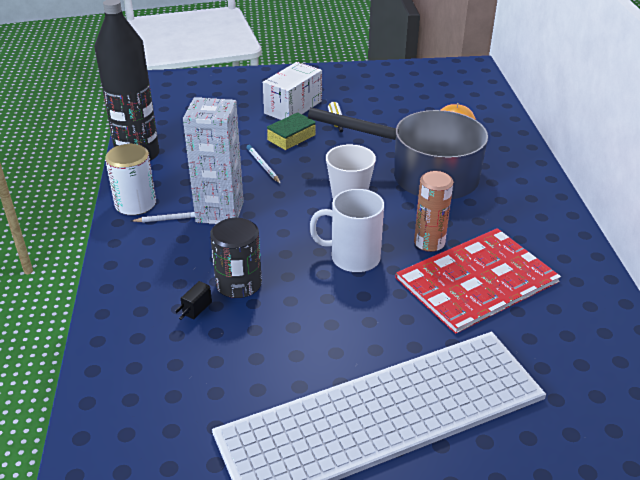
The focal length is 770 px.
The distance between the lens and the mug at column 354, row 233 is 1.2 metres.
Between the pen at column 165, row 217 and the plug at column 195, row 300, the one that comes first in depth is the plug.
In this photo, of the can at column 433, row 211 and the surface at column 473, row 415, the one closer to the camera is the surface at column 473, row 415.
Comparing the surface at column 123, row 448 and the surface at column 433, row 161, the more distant object is the surface at column 433, row 161.
The camera is separated from the surface at column 561, row 3 by 1.5 metres.
The can at column 433, row 211 and the plug at column 195, row 300 sit about 0.4 metres from each other.
In camera coordinates, the surface at column 483, row 340 has a depth of 1.1 metres.
Straight-line distance, the pen at column 165, row 217 to the surface at column 483, row 340: 0.6 metres.
